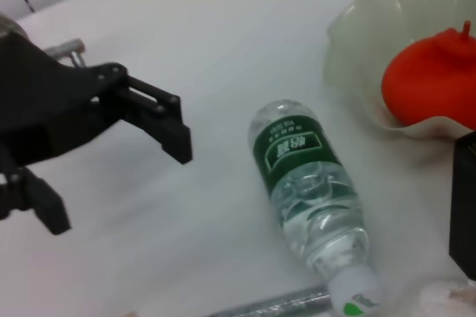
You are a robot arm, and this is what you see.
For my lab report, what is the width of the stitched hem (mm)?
Can't see any stitched hem
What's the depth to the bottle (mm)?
346
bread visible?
No
